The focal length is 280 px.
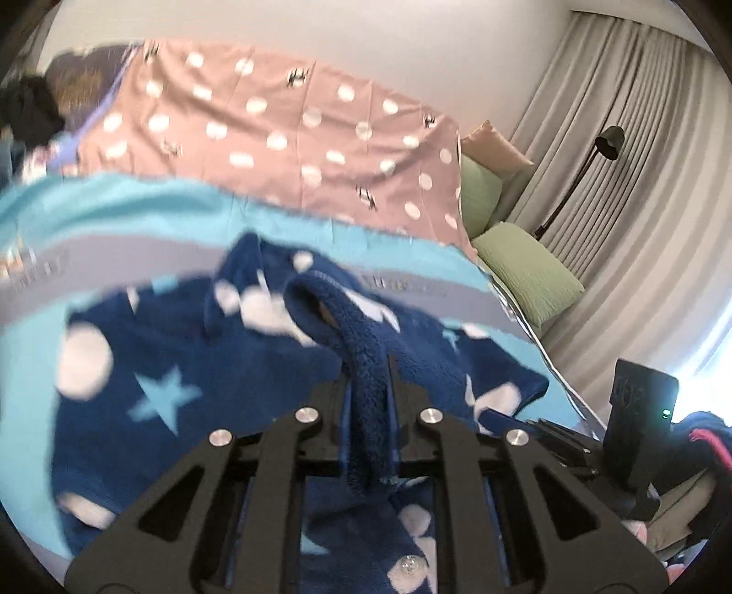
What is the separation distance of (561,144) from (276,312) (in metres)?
1.60

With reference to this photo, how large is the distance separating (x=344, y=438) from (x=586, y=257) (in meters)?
1.39

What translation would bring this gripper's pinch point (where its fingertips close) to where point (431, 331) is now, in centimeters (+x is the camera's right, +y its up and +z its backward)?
(8.0, -1.6, -20.6)

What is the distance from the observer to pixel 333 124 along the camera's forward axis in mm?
884

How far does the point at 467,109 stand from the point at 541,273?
901mm

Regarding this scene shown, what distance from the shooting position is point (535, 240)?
114.5cm

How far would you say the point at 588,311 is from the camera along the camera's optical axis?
0.99 m

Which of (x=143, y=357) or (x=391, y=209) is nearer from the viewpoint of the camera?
(x=143, y=357)

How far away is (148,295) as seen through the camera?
0.20m

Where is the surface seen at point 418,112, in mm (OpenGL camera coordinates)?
(229, 775, -1045)

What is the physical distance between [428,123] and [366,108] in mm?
310

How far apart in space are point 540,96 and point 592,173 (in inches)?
25.18

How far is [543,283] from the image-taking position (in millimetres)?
987

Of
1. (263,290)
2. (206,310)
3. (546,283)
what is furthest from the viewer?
(546,283)

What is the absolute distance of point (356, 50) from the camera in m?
0.85

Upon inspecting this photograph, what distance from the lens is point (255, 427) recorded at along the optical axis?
0.491 feet

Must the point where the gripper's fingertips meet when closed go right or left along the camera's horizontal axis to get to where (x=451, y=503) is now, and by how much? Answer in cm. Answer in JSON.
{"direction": "right", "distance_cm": 1.8}

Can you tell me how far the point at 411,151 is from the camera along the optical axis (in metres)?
1.02

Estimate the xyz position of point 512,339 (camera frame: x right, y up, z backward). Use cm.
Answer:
(31.9, -10.9, -55.2)

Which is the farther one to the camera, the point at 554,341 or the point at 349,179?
the point at 554,341

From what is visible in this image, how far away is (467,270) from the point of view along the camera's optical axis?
0.78m

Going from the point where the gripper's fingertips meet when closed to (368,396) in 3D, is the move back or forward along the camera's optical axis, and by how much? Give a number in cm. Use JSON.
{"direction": "back", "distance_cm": 3.5}

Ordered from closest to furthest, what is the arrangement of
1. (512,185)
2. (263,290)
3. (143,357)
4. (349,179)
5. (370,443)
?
(370,443)
(143,357)
(263,290)
(349,179)
(512,185)

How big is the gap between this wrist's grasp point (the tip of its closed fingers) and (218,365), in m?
0.12

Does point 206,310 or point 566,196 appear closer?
point 206,310

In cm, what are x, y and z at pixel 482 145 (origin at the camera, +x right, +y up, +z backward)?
(57.3, 70.5, -117.0)

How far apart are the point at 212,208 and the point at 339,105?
67.1cm
